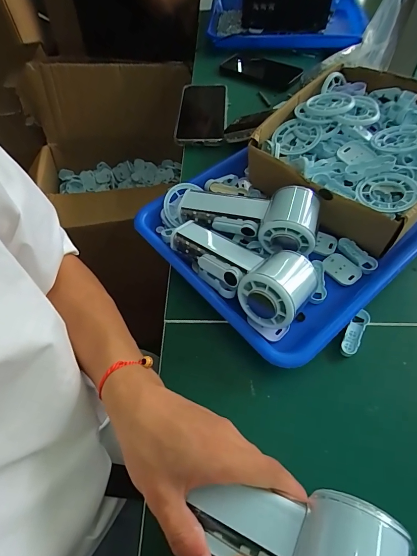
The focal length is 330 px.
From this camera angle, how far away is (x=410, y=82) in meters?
0.378

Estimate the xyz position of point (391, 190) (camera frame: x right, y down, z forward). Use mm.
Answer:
(188, -90, 337)

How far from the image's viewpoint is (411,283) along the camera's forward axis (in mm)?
347

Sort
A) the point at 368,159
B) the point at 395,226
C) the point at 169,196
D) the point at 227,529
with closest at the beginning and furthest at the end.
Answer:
the point at 227,529, the point at 395,226, the point at 368,159, the point at 169,196

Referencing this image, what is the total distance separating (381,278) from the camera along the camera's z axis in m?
0.328

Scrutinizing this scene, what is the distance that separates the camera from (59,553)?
23.6 centimetres

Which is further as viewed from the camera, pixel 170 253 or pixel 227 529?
pixel 170 253

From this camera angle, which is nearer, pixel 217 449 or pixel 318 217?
pixel 217 449

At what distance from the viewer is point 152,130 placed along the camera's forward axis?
828 millimetres

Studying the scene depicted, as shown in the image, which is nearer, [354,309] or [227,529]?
[227,529]

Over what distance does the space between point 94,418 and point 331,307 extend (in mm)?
243

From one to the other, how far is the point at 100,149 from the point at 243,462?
2.888ft

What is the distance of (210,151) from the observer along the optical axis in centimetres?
50.0

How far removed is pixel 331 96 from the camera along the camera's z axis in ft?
1.311

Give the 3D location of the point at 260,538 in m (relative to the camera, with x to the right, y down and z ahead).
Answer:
(0.030, 0.149, 0.188)

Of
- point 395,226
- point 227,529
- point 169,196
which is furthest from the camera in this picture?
point 169,196

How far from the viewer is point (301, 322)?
0.325 meters

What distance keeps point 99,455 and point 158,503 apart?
0.105 meters

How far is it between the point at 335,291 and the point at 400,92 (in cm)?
25.9

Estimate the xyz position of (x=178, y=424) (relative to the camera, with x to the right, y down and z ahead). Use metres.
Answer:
(-0.020, 0.098, 0.220)

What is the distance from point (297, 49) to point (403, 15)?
24.0 cm

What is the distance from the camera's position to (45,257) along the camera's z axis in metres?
0.275

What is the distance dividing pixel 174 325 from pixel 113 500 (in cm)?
16.1
